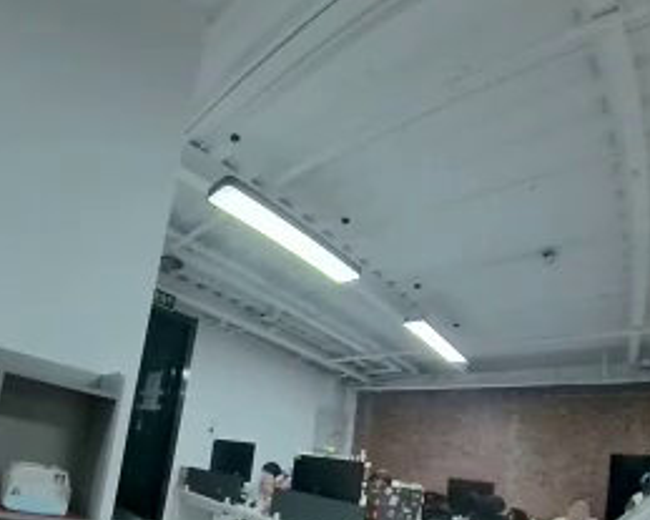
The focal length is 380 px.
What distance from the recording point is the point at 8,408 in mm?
531

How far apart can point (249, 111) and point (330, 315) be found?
8.349 feet

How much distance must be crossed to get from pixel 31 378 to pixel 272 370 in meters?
4.147

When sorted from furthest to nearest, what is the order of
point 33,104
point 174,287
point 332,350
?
point 332,350 > point 174,287 > point 33,104

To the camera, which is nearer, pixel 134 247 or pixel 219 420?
pixel 134 247

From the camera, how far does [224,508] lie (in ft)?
8.463

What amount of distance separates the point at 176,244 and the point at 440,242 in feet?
6.208

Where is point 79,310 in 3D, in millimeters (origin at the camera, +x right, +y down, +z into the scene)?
(-542, 86, 738)

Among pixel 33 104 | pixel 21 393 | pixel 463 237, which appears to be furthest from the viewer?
pixel 463 237

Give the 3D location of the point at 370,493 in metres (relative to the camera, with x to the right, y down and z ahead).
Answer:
(0.397, 1.434, 2.267)

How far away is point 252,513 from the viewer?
2.429 m

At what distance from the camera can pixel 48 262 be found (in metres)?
0.713

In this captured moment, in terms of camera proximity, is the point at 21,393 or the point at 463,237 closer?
the point at 21,393

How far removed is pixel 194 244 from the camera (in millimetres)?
2772

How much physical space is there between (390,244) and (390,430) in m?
3.203

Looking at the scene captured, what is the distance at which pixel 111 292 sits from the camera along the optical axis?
822 millimetres

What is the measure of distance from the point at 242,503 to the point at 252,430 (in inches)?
52.35

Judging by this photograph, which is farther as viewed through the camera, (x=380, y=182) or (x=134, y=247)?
(x=380, y=182)

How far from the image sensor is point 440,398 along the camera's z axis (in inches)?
202.35

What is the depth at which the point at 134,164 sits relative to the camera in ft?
3.290

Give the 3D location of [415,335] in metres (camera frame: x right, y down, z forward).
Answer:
(1.035, 0.801, 4.559)

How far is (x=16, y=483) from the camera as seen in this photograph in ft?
1.427

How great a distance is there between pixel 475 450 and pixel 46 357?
5134mm
